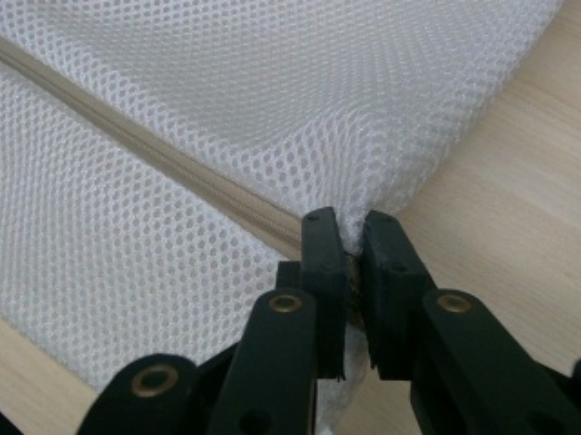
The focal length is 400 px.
the point at (97, 339) depth (centimeters) ... 15
camera-to-point at (175, 341) distance (centimeters) ... 14
depth to the point at (22, 209) (centimeters) ... 17
the point at (463, 189) depth (from camera) (centimeters) ... 16
distance from camera to the point at (129, 156) (centimeters) ... 16
the point at (236, 394) z-depth (centimeters) ... 5
the point at (413, 314) range from camera (centimeters) ... 7
